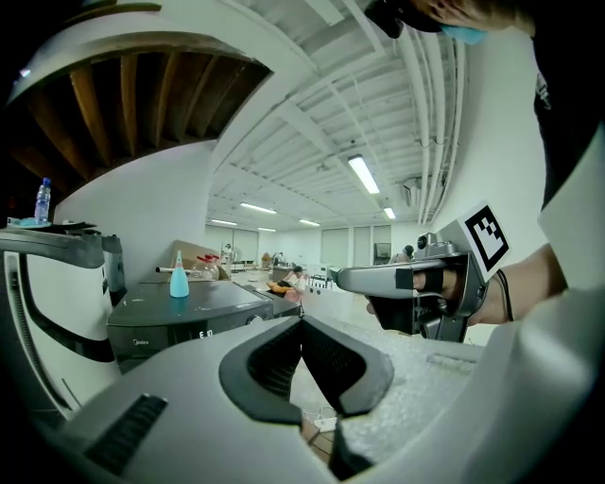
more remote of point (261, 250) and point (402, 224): point (261, 250)
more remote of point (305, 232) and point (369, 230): point (305, 232)
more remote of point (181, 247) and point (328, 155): point (328, 155)
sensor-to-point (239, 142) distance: 1.53 meters
